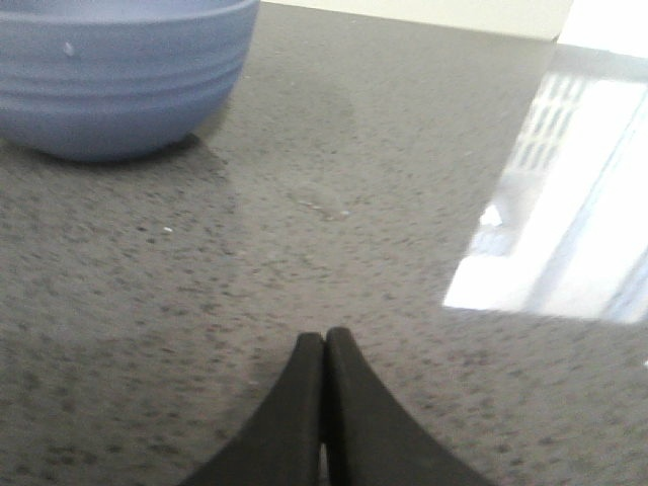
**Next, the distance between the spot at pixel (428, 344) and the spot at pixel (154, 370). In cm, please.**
8.8cm

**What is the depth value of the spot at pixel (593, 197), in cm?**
27.4cm

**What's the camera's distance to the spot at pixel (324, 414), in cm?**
9.5cm

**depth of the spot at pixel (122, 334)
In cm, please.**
15.3cm

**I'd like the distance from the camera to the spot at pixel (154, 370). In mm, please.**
145mm

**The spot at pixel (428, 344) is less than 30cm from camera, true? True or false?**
True

